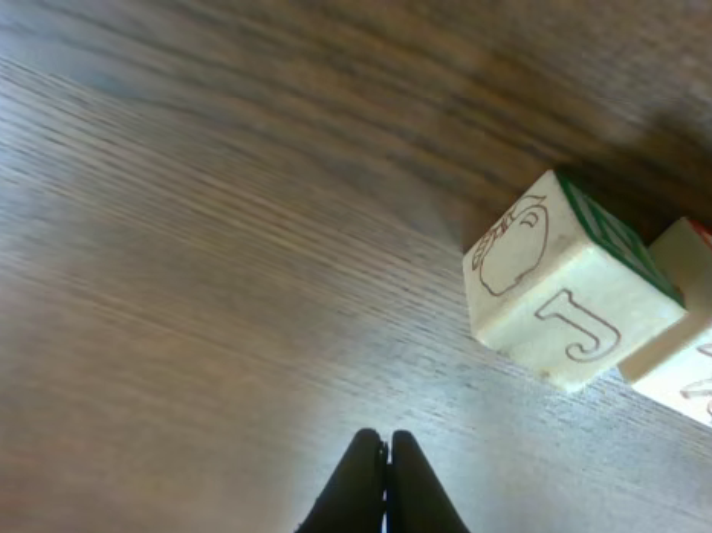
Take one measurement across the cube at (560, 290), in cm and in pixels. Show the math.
Physical span ≈ 3.8 cm
Edges: (495, 225), (625, 355)
Span in pixels = √((625 - 495)² + (355 - 225)²) = 184 px
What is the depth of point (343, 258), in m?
0.126
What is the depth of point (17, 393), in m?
0.167
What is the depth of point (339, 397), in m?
0.159
